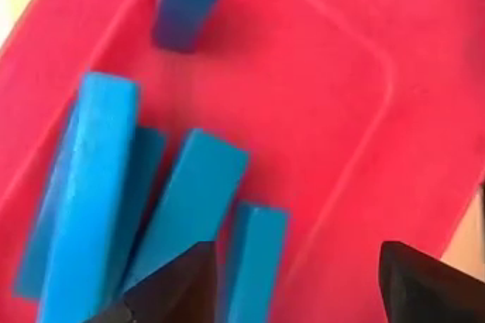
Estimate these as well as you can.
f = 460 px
If the goal is to get the red tray located at (358, 74) nearer the photo's vertical midline, should I tap its right or left side?
=> right
Does hugging the right side of the frame give less or more clearance from the red tray located at (358, 74) than hugging the left side?
=> less
